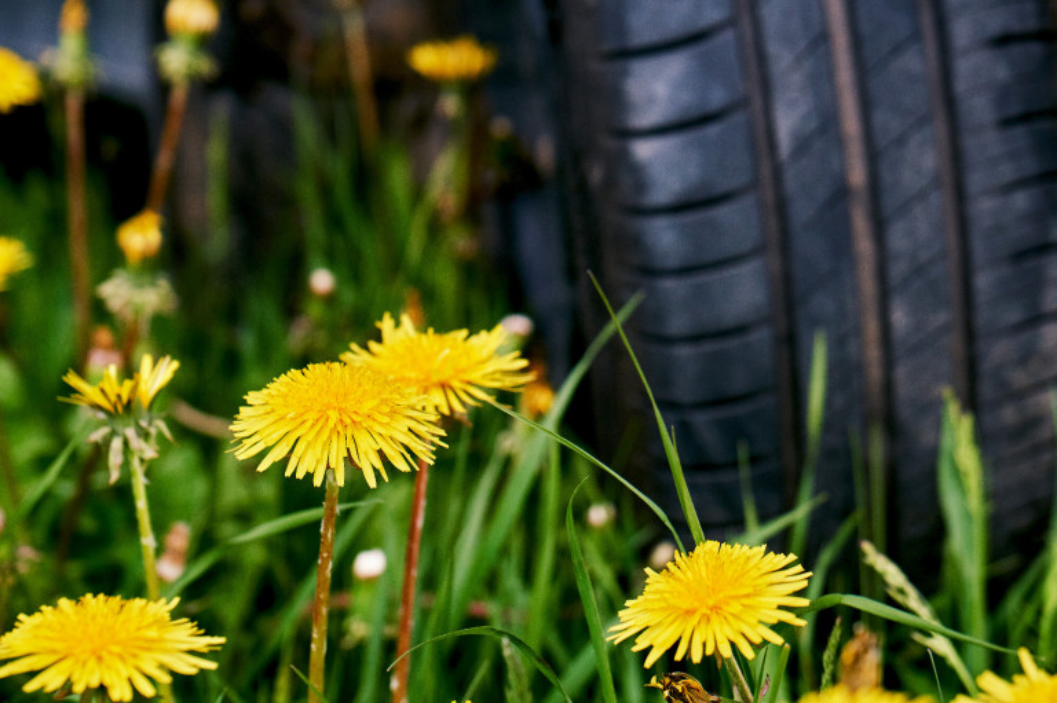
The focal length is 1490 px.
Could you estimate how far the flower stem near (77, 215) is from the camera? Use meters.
0.497 m

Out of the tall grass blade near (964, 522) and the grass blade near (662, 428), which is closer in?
The grass blade

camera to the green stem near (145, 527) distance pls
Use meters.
0.296 m

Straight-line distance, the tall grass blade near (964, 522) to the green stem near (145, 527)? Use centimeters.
21.5 cm

